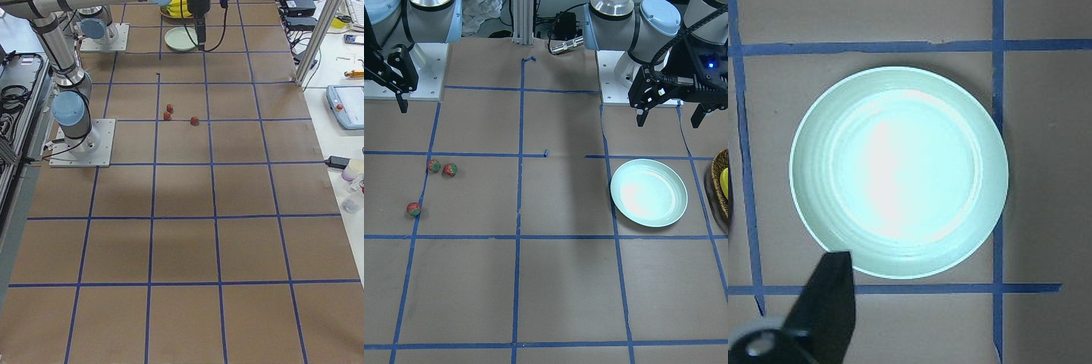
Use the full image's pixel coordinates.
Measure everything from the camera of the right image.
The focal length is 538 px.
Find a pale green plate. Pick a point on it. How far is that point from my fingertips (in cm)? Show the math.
Where the fingertips would meet: at (1013, 265), depth ≈ 15.9 cm
Pale green plate: at (899, 171), depth ≈ 49.7 cm
Forward = object depth - fingertip depth = 49.7 - 15.9 = 33.8 cm
Right of the fingertips ≈ -8.1 cm
Down from the fingertips ≈ -0.4 cm
Distance = √(forward² + right² + down²) = √(33.8² + (-8.1)² + (-0.4)²) = 34.8 cm
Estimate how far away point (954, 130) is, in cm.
48.6
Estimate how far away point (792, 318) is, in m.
0.11
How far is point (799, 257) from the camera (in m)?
0.52
